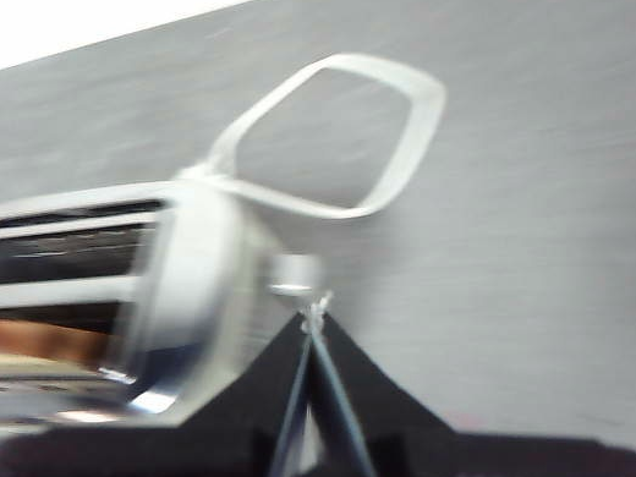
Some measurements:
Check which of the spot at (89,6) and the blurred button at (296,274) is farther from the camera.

the spot at (89,6)

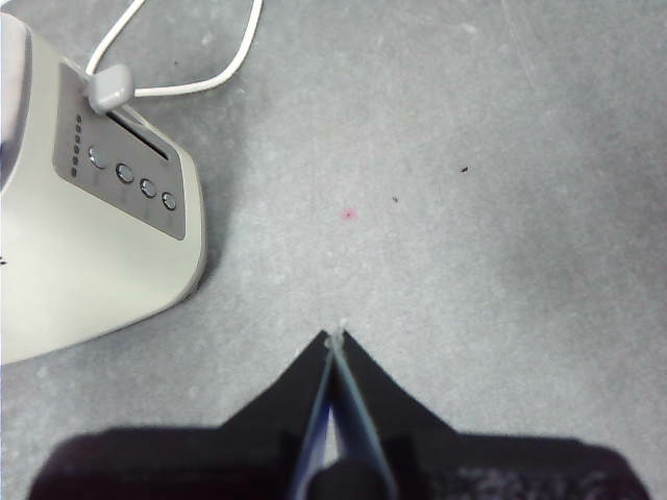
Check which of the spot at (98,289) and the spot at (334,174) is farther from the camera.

the spot at (334,174)

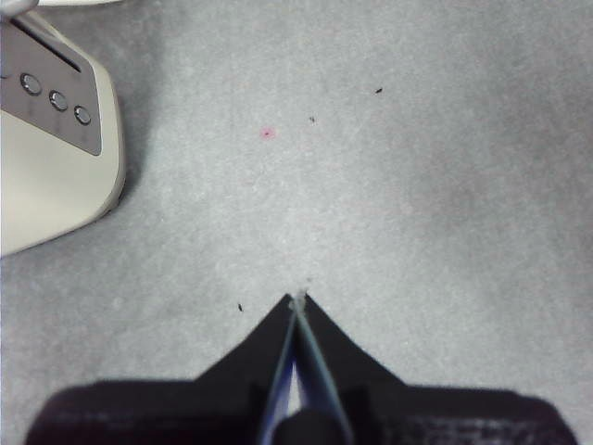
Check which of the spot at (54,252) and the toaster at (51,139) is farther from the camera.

the spot at (54,252)

